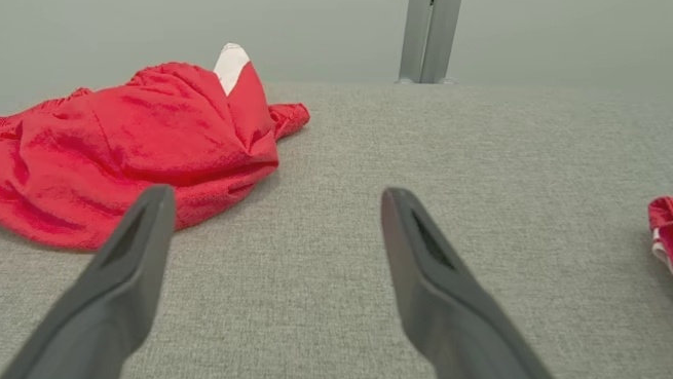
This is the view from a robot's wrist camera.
Q1. Tell me the distance from the camera to the surface at (301, 319). [m] A rough figure will do.
A1. Approximately 0.23m

Q2. Is the surface at (491, 251) nearer the camera than the surface at (416, 121), or is it the reverse?
A2. The surface at (491, 251)

Q3. Quick one: depth of the surface at (322, 164)? [m] A rough figure will do.
A3. Approximately 0.33m

